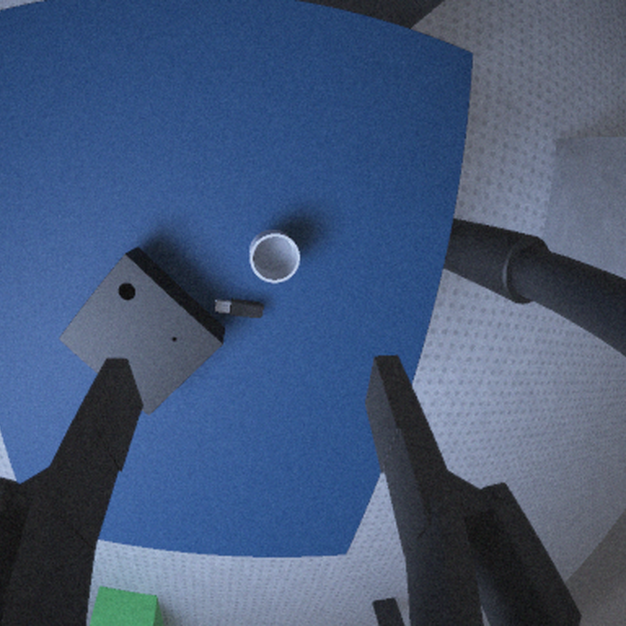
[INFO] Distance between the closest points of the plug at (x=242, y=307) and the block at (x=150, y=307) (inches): 0.4
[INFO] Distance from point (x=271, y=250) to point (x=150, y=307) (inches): 5.2
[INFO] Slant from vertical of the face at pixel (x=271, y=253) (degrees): 90
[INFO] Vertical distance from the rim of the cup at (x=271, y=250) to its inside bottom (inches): 1.5
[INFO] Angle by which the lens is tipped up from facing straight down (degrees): 22
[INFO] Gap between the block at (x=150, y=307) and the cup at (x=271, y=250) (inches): 2.8
